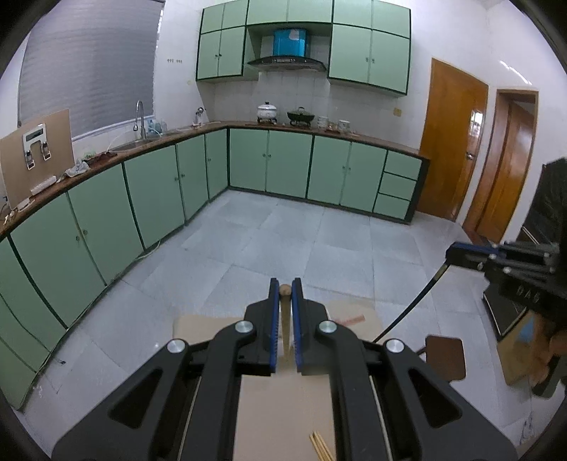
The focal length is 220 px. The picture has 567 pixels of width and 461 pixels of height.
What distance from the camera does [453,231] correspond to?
7.134 feet

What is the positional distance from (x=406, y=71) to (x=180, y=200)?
7.926ft

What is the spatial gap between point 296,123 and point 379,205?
1.272 m

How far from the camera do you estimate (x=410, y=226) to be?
215.4cm

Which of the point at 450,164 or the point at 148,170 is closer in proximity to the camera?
the point at 148,170

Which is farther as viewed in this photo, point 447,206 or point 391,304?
point 447,206

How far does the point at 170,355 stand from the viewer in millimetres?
60

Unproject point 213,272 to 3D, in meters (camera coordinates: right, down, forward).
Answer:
(-0.481, 0.263, 1.395)

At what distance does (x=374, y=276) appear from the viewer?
146.8 cm

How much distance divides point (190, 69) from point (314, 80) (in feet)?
4.811

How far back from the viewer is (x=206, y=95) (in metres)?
2.283

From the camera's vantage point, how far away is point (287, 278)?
1.406m

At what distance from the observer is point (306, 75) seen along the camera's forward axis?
206.2cm

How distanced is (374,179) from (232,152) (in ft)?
5.096

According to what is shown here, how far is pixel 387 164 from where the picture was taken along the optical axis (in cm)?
188.1

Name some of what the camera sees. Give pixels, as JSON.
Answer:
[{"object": "thin black rod", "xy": [411, 305]}]

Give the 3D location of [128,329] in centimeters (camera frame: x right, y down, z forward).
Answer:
(-88.9, 54.6, 90.9)

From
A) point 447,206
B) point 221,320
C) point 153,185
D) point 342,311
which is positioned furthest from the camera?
point 447,206
